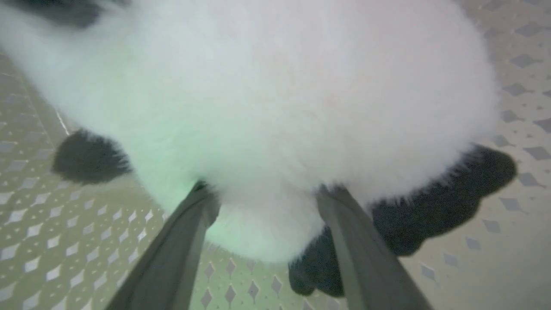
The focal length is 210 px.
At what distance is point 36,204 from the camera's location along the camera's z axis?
0.12m

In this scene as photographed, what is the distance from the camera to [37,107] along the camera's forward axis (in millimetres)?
120
